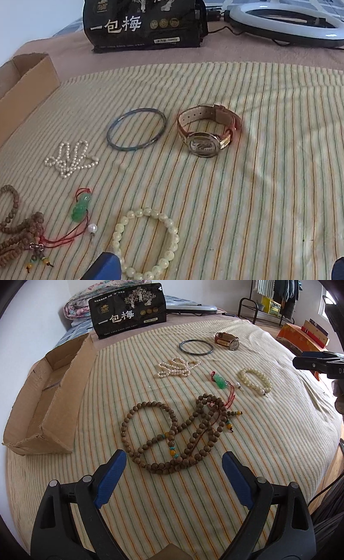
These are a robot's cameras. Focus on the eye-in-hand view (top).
What is the distance between the camera and the black printed bag at pixel (143,12)? Roughly is fine. The depth is 42 cm.
i need the depth for the surface at (301,23)
Roughly is fine. I'd estimate 45 cm.
Now find how far the black printed bag at pixel (143,12) is from the surface at (132,242). Roughly is fine. I'd say 39 cm.
what is distance of the surface at (83,160) to the camera
Roughly is fine. The depth is 27 cm.
I'm wondering how far the surface at (272,111) is from the surface at (301,23). Roughly is fine. Just about 32 cm.
